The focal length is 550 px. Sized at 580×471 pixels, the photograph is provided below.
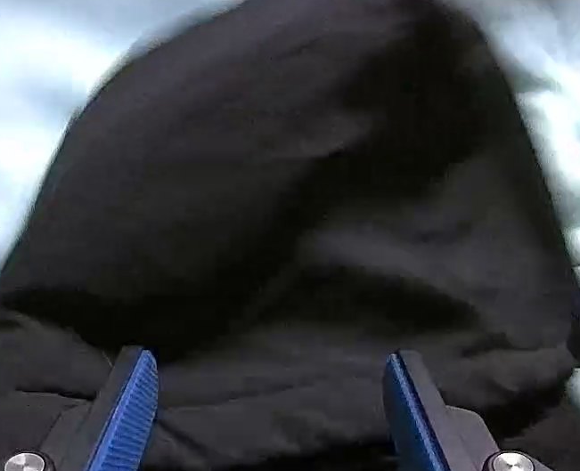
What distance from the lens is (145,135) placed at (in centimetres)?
15.5

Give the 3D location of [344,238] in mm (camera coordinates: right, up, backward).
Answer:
(19, -1, -190)

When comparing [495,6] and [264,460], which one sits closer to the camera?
[264,460]

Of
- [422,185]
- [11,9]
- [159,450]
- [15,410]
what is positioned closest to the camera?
[15,410]

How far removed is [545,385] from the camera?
19.6 centimetres

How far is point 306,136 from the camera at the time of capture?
0.175 metres

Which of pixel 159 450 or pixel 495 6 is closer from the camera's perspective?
pixel 159 450

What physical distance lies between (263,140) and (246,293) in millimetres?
47

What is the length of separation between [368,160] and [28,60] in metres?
0.123

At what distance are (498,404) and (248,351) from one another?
95 millimetres

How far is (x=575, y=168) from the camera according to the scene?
37.2 cm

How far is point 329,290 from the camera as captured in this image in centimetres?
18.3

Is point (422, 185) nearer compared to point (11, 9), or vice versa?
point (11, 9)

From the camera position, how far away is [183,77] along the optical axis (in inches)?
6.51

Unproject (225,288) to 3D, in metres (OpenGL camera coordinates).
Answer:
(-0.019, -0.016, -0.163)

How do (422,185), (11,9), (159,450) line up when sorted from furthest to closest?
(422,185) > (11,9) > (159,450)

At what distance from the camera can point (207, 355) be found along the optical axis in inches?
6.37

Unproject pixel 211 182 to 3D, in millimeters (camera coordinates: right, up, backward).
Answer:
(-23, 15, -158)

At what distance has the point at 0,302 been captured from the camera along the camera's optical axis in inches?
5.01

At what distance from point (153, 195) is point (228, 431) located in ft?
0.224

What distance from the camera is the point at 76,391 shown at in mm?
124

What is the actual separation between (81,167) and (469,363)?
5.82 inches

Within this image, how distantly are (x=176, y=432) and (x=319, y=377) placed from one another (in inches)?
1.92
